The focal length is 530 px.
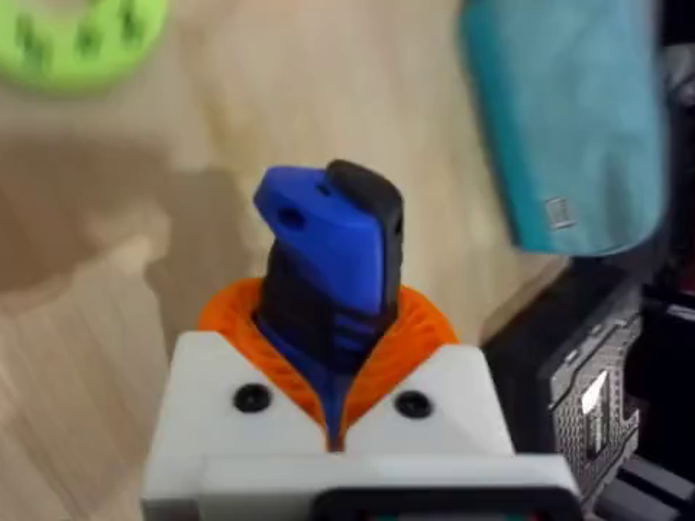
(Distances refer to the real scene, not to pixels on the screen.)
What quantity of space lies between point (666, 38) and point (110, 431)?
1.36m

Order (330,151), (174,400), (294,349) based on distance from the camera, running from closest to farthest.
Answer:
1. (174,400)
2. (294,349)
3. (330,151)

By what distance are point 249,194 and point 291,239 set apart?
13.0 cm

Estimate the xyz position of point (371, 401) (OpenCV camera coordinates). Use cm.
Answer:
(0.6, 3.8, 14.2)

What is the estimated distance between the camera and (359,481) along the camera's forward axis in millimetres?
108

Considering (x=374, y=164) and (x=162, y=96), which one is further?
(x=374, y=164)

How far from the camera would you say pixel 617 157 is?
37.3cm

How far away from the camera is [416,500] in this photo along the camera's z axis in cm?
10.4

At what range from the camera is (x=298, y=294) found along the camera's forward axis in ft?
0.57

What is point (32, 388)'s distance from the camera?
22.7 centimetres

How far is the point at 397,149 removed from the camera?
346 millimetres

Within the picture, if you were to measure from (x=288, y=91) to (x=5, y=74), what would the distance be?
0.13m

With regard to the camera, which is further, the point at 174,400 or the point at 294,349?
the point at 294,349

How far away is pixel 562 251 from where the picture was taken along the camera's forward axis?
44.7cm

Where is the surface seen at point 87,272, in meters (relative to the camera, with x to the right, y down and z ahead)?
(-0.117, 0.006, 0.232)

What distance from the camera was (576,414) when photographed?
18.84 inches

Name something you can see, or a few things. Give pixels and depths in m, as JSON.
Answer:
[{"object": "screwdriver", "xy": [327, 268], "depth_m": 0.163}]

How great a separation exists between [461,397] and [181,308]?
0.17 meters
